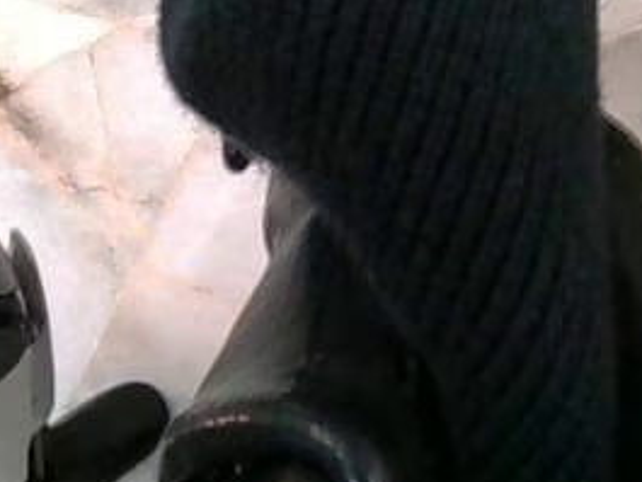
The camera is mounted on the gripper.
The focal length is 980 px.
point 369,287 distance from lens:
63 millimetres
point 35,289 depth estimate:
572 millimetres
farthest of point 115,47 and point 522,204:
point 115,47
